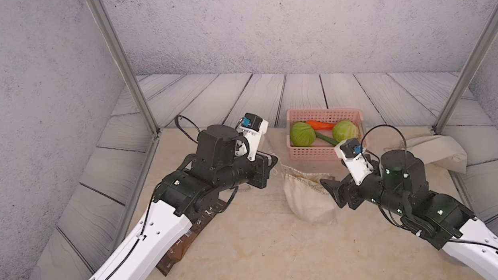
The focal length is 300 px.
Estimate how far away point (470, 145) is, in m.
1.090
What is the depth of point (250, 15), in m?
0.926
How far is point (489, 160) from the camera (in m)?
0.985
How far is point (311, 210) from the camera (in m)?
0.822
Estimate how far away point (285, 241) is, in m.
0.928
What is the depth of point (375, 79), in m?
1.101
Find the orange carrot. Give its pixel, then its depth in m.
(316, 125), 1.220 m
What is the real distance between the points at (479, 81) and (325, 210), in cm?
70.7
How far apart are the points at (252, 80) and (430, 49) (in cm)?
61.7
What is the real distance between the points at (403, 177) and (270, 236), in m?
0.540
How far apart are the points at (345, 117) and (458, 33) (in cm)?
46.6
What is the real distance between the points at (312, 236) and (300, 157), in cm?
29.5
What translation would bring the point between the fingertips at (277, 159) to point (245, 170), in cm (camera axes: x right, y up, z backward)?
-6.2, -1.9, 10.8
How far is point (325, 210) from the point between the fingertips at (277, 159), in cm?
22.6
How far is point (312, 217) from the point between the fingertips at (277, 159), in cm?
23.8
